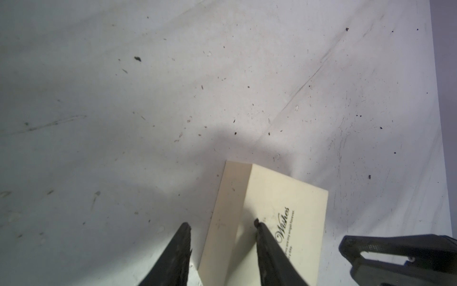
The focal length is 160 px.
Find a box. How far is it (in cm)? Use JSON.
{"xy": [259, 193], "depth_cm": 10.0}
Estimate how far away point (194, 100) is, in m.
0.118
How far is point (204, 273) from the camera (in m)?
0.107
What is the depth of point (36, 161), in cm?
8.1
